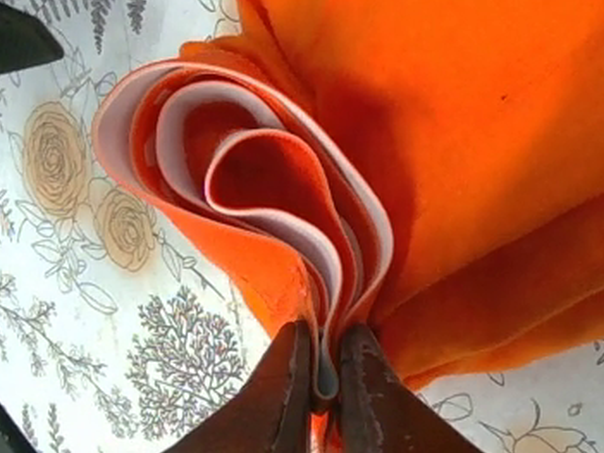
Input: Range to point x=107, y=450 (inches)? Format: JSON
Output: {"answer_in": 10.3}
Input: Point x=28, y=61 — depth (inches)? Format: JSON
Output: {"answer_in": 7.4}
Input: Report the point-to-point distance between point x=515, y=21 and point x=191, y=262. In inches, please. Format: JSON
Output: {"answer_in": 5.0}
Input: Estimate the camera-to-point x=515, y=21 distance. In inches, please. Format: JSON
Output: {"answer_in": 4.7}
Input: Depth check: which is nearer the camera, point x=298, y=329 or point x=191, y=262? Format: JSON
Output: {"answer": "point x=298, y=329"}
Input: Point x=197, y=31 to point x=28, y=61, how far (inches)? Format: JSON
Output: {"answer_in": 1.7}
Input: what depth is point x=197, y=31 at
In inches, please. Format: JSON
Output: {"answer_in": 8.0}
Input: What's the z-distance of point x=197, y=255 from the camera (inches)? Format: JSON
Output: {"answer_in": 8.5}
